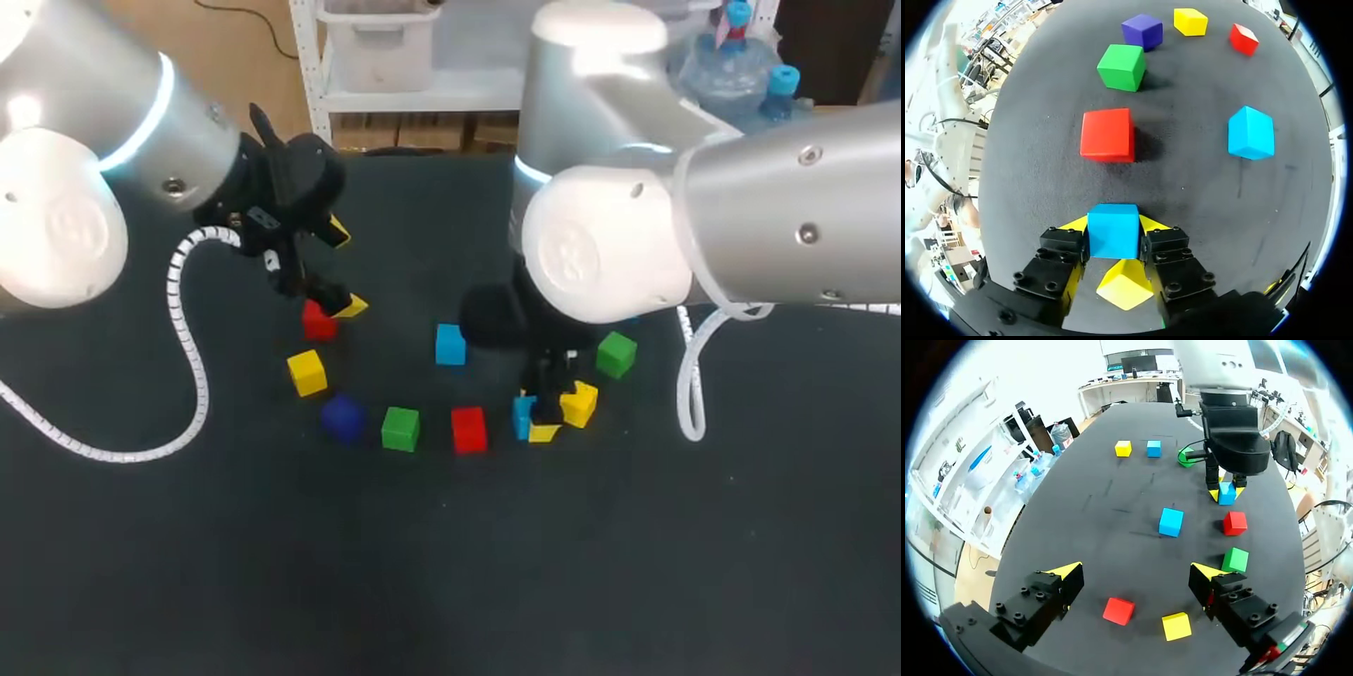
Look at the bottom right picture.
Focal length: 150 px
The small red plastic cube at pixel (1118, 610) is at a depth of 14.7 cm.
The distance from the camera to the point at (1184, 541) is 21.6 cm.
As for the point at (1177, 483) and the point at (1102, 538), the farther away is the point at (1177, 483).
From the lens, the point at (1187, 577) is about 18.6 cm away.
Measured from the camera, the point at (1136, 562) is 20.8 cm away.
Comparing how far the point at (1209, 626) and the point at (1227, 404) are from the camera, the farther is the point at (1209, 626).
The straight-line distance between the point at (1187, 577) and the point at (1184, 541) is 5.7 cm.
